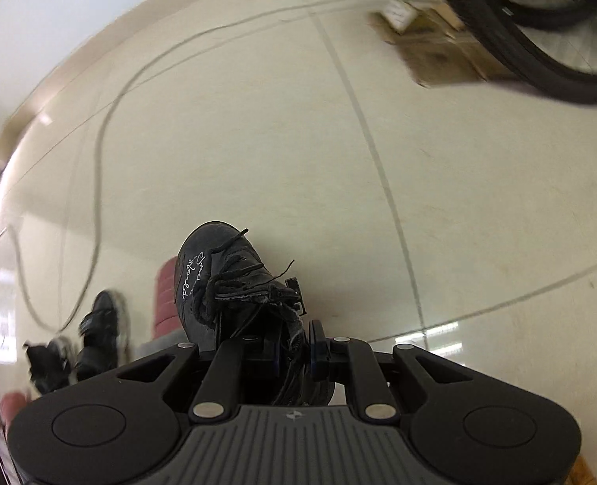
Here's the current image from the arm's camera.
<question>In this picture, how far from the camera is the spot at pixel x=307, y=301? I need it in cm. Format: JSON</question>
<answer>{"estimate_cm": 30.4}</answer>
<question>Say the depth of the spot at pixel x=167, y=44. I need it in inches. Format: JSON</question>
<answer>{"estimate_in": 22.4}</answer>
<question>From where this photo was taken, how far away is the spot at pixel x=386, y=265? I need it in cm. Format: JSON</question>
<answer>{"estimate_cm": 29.5}</answer>
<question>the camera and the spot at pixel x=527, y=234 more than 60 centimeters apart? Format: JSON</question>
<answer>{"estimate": false}</answer>
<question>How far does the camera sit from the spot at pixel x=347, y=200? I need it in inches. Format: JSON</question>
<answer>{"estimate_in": 12.9}</answer>
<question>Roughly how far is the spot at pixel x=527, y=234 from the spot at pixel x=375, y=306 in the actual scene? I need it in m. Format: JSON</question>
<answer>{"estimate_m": 0.202}</answer>
